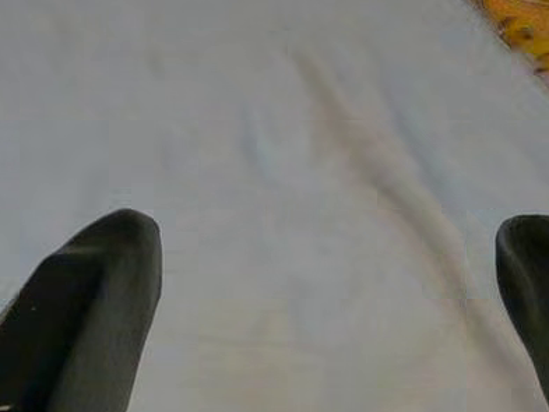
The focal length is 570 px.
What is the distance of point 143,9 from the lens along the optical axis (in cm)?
55.0

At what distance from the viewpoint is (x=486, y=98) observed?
0.472 m

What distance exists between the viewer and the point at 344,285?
279mm

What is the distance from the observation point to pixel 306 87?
0.450 meters

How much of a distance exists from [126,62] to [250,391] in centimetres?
31.1

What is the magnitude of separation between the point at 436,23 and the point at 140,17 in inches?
12.87

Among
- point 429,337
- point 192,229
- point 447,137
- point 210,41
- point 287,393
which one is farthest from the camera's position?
point 210,41

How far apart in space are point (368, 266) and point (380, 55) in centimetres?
29.7

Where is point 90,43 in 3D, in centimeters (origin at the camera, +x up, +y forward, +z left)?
(13.6, 47.0, 15.4)

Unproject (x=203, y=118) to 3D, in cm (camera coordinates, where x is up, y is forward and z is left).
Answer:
(6.1, 39.3, 4.9)

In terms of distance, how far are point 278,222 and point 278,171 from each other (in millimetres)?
52

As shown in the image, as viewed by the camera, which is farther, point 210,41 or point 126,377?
point 210,41

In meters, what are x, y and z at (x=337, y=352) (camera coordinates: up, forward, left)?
(-0.064, 0.247, -0.028)

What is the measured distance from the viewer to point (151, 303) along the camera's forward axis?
0.339 ft

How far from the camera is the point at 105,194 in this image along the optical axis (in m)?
0.313

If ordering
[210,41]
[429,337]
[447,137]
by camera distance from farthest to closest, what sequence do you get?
[210,41] → [447,137] → [429,337]

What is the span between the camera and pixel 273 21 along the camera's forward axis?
56.5cm

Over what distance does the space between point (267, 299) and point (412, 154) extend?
0.173 m

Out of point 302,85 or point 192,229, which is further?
point 302,85

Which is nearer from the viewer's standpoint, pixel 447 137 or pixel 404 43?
pixel 447 137

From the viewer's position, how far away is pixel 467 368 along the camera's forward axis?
0.249 meters

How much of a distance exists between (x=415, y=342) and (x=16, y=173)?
9.11 inches

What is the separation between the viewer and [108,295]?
74 mm
